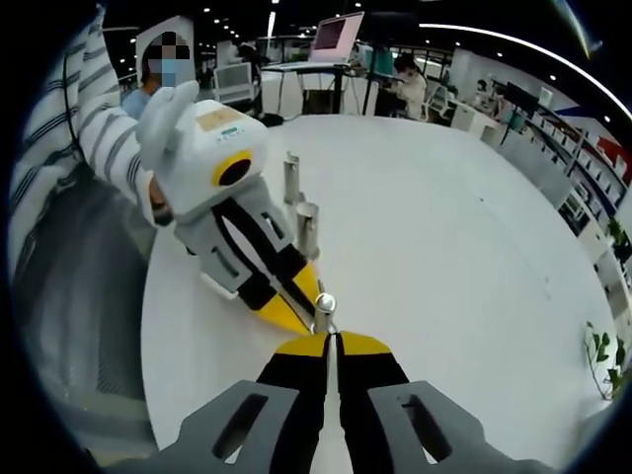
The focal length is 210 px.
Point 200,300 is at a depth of 0.179 metres.
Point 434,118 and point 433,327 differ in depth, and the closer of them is point 433,327.
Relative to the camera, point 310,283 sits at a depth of 0.168 metres.
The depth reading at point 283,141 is 0.418 metres.
